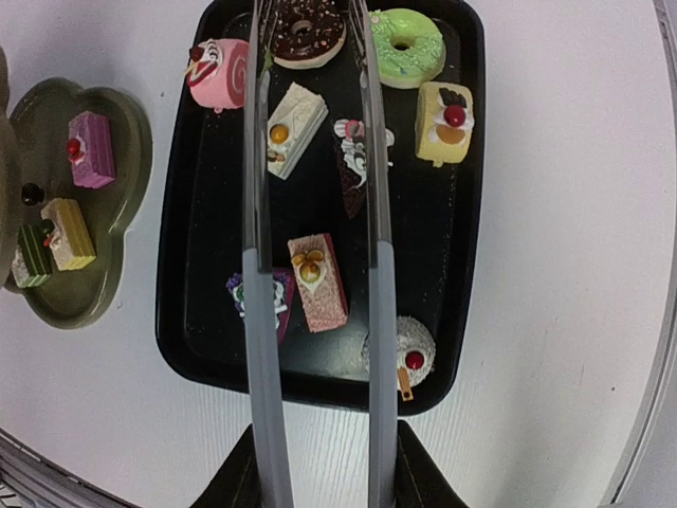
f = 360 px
[request] Estimate the distance between the camera and the point at (176, 266). (Unit: cm) Round it. Answer in JSON.
[reply] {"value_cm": 28}
[request] Does the point at (150, 251) sit beyond the 41 centimetres mark from the camera? Answer in JSON.
[reply] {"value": false}
[request] How much larger is the depth of the point at (92, 369) than that of the chocolate donut at (307, 33)? (Unit: cm) Round it. Answer in JSON.
[reply] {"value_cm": 6}
[request] Which lies at the greater depth: the point at (203, 50) or the tray at (212, 212)? Answer in JSON.
[reply] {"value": "tray at (212, 212)"}
[request] Could you estimate how far the point at (43, 103) is from the camera? (Unit: cm) Round it. Answer in JSON.
[reply] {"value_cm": 30}
[request] What depth would a depth sensor at the camera report for the point at (340, 201)? (Unit: cm) Round it. Answer in JSON.
[reply] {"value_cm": 28}
